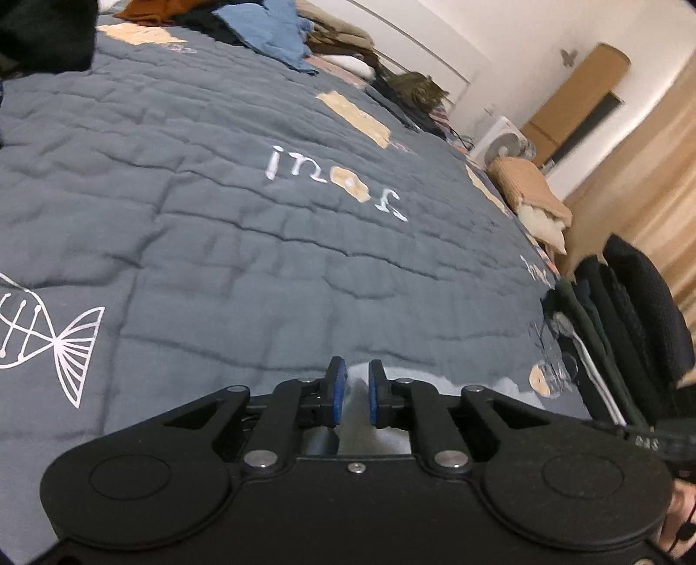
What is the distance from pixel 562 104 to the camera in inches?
57.35

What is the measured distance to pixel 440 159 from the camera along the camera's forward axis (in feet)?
2.84

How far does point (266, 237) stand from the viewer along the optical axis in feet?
0.81

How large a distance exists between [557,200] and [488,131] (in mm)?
522

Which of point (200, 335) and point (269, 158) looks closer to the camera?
point (200, 335)

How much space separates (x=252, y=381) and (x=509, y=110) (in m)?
2.16

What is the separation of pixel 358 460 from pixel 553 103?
2222 millimetres

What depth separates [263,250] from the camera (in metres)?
0.24

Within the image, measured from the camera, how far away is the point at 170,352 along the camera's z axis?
5.83 inches

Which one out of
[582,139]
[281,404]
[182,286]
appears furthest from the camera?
[582,139]

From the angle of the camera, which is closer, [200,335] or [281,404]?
[281,404]

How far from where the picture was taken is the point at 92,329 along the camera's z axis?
124 mm

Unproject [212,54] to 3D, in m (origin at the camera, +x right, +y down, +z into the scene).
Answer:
(-0.289, -0.466, 0.482)

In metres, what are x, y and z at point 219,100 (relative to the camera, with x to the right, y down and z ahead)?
(-0.184, -0.248, 0.355)

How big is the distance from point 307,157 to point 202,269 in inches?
9.49

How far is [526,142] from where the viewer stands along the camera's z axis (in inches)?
61.96

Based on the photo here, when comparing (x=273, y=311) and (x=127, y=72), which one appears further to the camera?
(x=127, y=72)

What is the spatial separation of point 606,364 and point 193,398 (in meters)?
0.58

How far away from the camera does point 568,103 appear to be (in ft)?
4.68

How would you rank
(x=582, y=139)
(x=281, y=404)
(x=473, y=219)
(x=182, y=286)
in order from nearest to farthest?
(x=281, y=404) < (x=182, y=286) < (x=473, y=219) < (x=582, y=139)

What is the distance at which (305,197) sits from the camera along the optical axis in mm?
317

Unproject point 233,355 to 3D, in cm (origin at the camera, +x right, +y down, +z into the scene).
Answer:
(-6.9, 3.9, 17.1)

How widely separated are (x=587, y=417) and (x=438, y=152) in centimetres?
82.4
